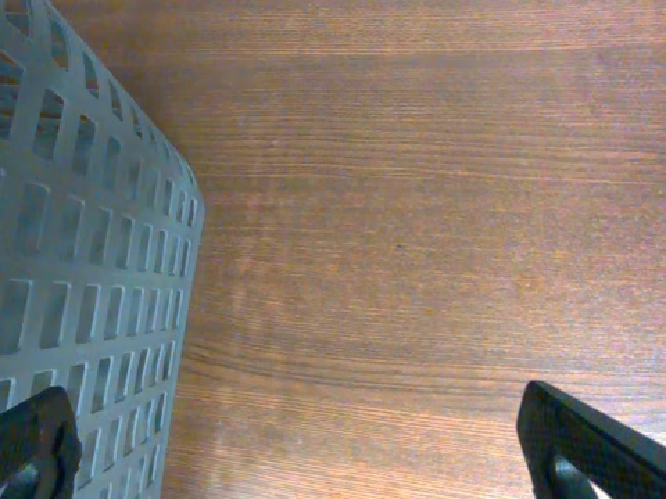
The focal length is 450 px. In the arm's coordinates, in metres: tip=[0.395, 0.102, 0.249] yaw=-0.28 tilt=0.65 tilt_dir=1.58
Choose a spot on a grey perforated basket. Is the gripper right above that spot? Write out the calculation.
Grey perforated basket: at (7, 277)
Where the gripper would land: (370, 348)
Offset right in the image ≈ -0.112 m
Offset up in the image ≈ 0.033 m
Image right, in the arm's axes = (cos(yaw), sin(yaw)) = (cos(-0.28), sin(-0.28)) = (0.961, -0.276)
Image up, in the arm's axes = (-sin(yaw), cos(yaw)) = (0.276, 0.961)
Move = offset right × image right + offset up × image up = -0.112 × (0.961, -0.276) + 0.033 × (0.276, 0.961) = (-0.099, 0.063) m
New position = tip + move = (0.395, 0.102) + (-0.099, 0.063) = (0.296, 0.165) m
Distance to move = √((-0.099)² + 0.063²) = 0.117 m
Lined up (within 0.02 m)? 0.117 ≥ 0.02, so no
